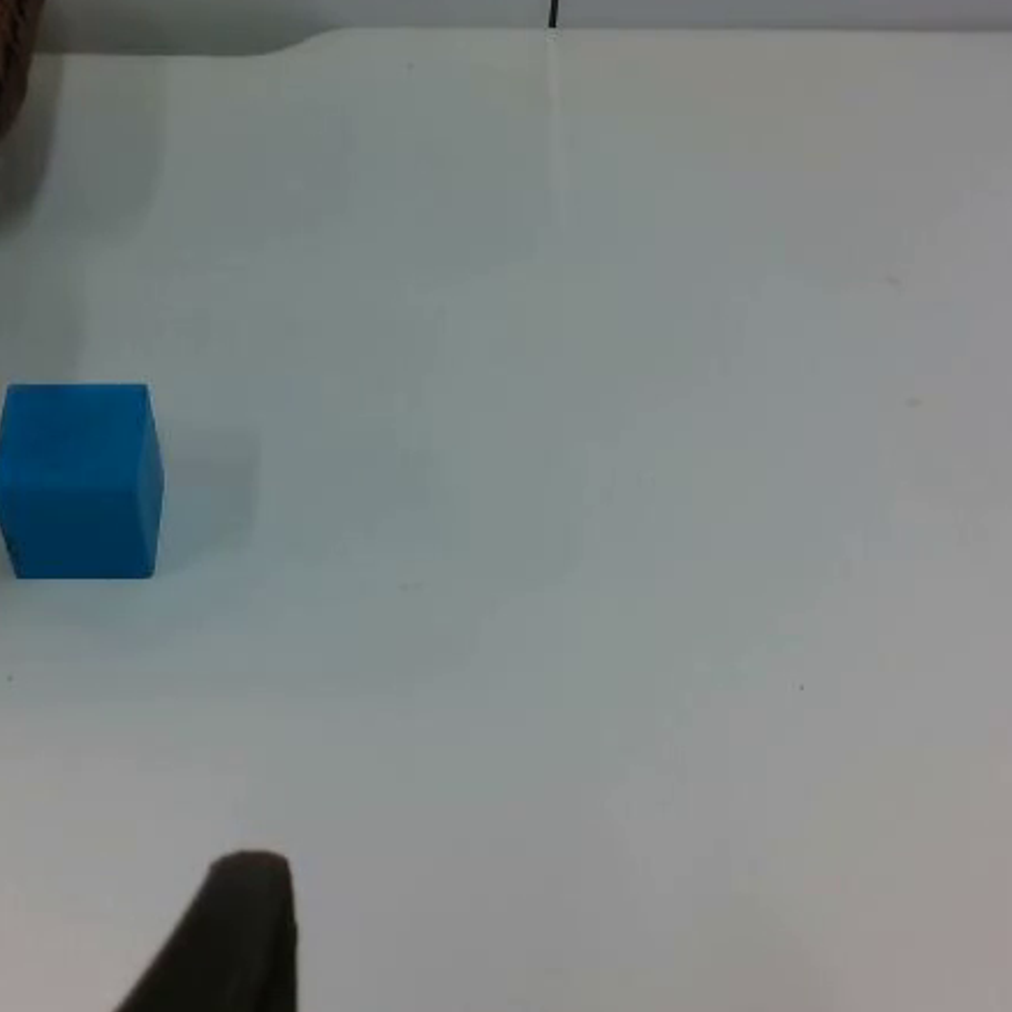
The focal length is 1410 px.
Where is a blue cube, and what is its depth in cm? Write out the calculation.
Pixel: (77, 466)
Opposite edges: (77, 385), (77, 577)
Span in the image = 577 - 385 = 192 px
Actual span ≈ 6.7 cm
Depth = focal length × actual span / span in the image = 1410 × 6.7 / 192 = 49.2 cm
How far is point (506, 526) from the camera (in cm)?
51.5
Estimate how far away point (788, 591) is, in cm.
49.5
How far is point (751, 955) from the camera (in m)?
0.409
